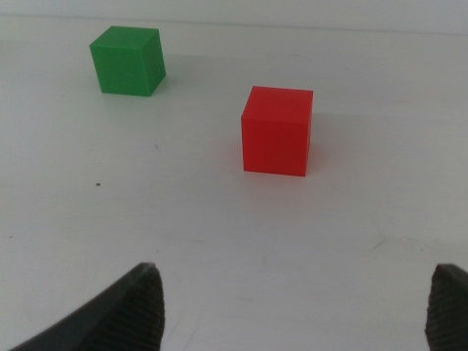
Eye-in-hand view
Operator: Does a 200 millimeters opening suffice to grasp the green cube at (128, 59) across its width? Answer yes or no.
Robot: Yes.
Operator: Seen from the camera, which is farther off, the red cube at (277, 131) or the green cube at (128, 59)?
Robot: The green cube.
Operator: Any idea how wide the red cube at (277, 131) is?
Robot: 51 millimeters.
